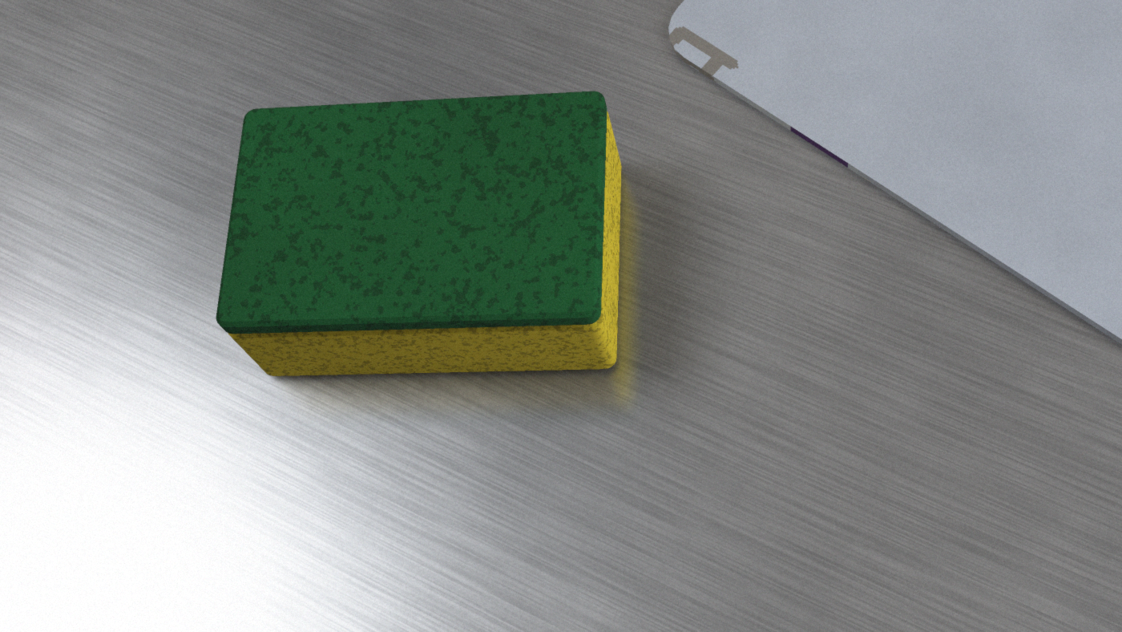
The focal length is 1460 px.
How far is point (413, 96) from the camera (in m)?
0.40
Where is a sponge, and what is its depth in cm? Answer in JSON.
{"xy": [425, 237], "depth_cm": 33.7}
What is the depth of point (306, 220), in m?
0.34
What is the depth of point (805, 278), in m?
0.36
